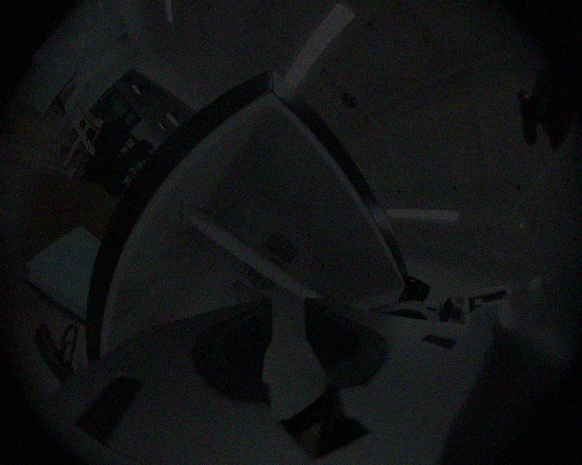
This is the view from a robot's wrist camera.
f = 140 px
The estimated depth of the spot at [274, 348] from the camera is 33 cm.
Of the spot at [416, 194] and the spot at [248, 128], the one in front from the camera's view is the spot at [248, 128].
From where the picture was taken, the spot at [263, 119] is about 10 cm away.
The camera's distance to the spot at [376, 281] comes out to 27 cm.
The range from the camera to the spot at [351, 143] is 213 cm.
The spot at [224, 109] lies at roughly 7 cm from the camera.
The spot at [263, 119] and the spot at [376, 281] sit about 34 cm from each other.
